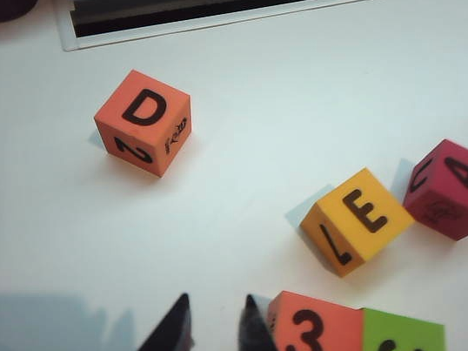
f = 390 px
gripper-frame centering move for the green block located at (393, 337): 89 millimetres to the right; 129 millimetres down.
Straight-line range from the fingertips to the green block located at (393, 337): 179 millimetres.
